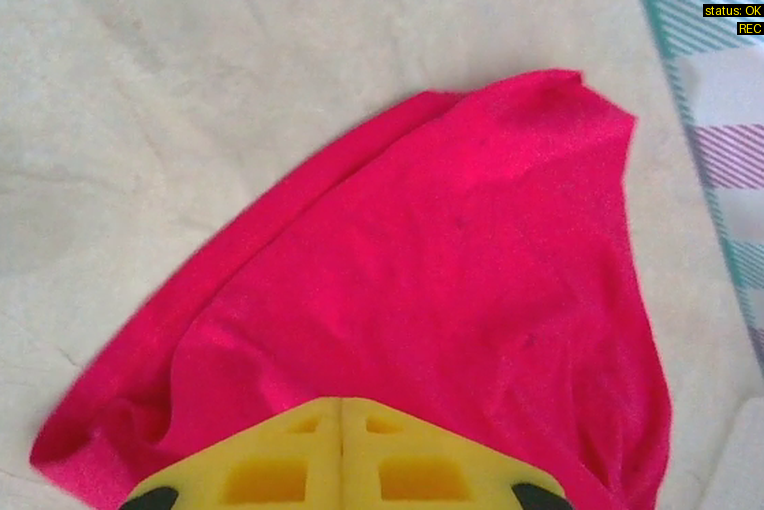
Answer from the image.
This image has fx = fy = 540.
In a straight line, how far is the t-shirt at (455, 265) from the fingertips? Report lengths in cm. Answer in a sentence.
The fingertips are 27.9 cm from the t-shirt at (455, 265).
